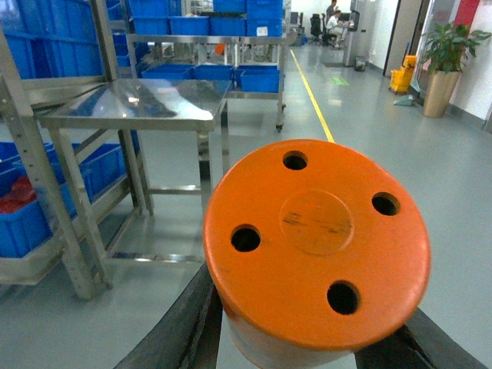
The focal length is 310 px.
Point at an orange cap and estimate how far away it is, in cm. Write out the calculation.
Location: (317, 247)
Edges: (210, 198), (423, 292)
Apparent size = √((423 − 210)² + (292 − 198)²) = 233 px
True size ≈ 4.9 cm
Depth = focal length × true size / apparent size = 310 × 4.9 / 233 = 6.5 cm
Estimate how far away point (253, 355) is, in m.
0.080
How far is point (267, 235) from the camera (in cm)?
6.4
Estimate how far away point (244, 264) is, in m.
0.064
